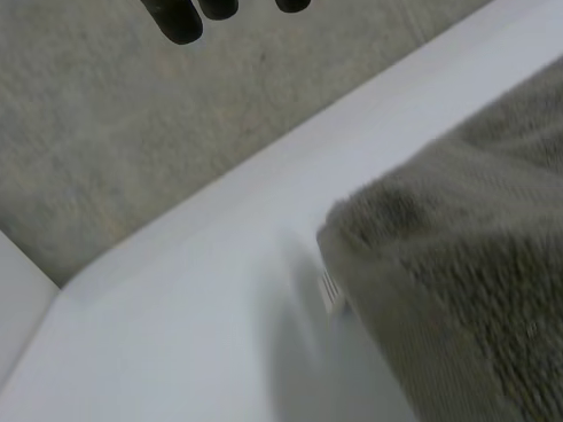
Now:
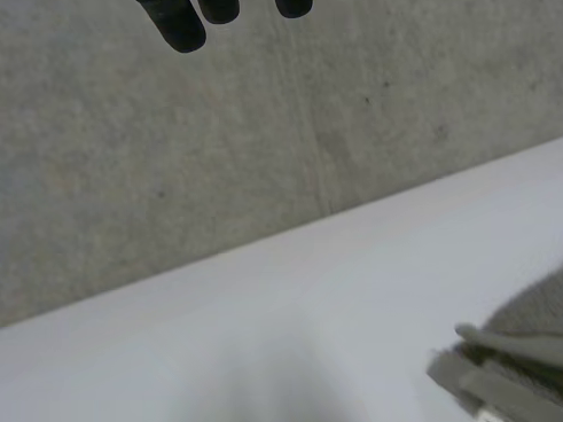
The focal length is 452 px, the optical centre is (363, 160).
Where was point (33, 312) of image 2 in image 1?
[188, 193]
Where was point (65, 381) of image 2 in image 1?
[262, 213]
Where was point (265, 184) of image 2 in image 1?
[356, 23]
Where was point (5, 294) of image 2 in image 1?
[159, 181]
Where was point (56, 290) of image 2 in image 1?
[200, 169]
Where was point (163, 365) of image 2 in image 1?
[348, 173]
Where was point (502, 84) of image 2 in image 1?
out of view
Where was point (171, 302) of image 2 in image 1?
[315, 142]
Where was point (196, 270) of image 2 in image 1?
[319, 119]
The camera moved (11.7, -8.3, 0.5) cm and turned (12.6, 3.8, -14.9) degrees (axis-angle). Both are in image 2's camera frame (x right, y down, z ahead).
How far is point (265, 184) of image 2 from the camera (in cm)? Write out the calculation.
In image 1: (356, 23)
Lens distortion: small
With the camera's turn undone = (356, 23) rotated by (-12.6, -3.8, 14.9) degrees = (349, 124)
Shift in x = 349 - 265 = 84 px
Pixels from centre = 349 - 363 = -14 px
Depth = (focal length · move right - pixels from centre · move ahead) / shift = (452 · 11.7 - (-14) · 0.5) / 84 = (5288.4 - (-7)) / 84 = 5295.4 / 84 = 63.0 cm
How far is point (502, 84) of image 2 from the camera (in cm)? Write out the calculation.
In image 1: out of view, so can't triangulate
Depth by eye ≈ 76.1 cm
